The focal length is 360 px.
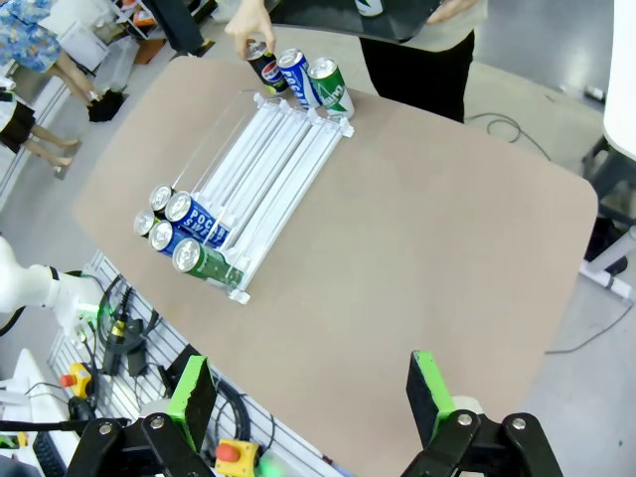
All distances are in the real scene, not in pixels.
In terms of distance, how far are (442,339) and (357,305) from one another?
0.466 ft

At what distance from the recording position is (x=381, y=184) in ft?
1.991

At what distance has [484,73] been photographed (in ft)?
5.304

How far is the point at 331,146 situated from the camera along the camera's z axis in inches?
25.79

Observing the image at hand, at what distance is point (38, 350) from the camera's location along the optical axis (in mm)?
2086

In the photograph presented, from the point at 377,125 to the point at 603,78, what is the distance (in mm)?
1780

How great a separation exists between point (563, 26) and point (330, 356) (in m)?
2.352

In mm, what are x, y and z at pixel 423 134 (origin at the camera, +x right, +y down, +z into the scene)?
(187, -202, 609)

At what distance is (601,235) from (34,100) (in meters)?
5.000

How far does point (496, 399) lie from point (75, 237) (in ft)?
9.133

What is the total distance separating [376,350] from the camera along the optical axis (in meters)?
0.525

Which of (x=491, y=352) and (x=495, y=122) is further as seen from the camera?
(x=495, y=122)

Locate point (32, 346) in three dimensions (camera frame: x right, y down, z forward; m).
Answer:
(-2.252, 0.775, 2.126)

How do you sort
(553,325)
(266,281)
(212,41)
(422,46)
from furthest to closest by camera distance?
(212,41) → (422,46) → (266,281) → (553,325)

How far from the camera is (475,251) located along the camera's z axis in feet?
1.713

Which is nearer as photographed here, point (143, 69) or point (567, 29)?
point (567, 29)

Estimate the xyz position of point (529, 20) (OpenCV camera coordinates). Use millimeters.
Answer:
(1283, -1389, 1632)

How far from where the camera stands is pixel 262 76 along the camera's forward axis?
2.120 ft

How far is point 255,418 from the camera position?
2.285 feet

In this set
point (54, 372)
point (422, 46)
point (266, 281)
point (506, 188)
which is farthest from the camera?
point (54, 372)

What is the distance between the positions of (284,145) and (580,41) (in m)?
2.078

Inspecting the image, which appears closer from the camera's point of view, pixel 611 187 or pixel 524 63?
pixel 611 187

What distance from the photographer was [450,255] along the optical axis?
53.3 cm
